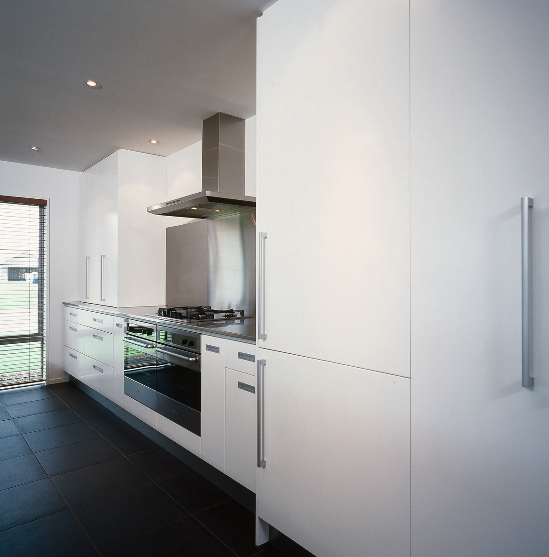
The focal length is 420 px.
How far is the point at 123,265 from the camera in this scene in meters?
4.31

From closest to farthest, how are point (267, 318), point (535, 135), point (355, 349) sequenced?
point (535, 135)
point (355, 349)
point (267, 318)

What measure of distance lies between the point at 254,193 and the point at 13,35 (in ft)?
5.91

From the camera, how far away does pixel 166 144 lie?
13.4 ft

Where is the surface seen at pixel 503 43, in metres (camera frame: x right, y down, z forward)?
(0.63, -0.64, 1.13)

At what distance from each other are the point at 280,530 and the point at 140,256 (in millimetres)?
3219

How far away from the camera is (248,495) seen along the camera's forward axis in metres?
2.32

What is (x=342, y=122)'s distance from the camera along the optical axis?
5.30 feet

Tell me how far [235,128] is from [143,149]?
1.34 meters

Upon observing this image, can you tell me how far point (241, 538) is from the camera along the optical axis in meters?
2.06

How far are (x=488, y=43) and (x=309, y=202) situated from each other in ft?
2.69

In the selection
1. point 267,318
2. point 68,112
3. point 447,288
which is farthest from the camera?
point 68,112

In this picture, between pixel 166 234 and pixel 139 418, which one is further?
pixel 166 234

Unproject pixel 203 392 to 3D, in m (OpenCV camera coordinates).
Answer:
(-0.44, 0.71, 2.61)

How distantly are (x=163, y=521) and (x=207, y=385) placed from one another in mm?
734

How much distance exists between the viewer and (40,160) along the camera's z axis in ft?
15.6

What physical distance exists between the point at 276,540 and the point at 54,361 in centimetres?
413

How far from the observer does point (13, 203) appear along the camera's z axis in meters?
4.80

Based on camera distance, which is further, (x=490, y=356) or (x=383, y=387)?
(x=383, y=387)

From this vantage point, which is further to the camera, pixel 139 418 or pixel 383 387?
pixel 139 418

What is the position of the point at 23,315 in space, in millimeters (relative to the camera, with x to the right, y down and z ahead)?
(-2921, 429, 4928)

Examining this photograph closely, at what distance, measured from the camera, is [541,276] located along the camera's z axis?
3.51 ft

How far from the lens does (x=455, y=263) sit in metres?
1.25
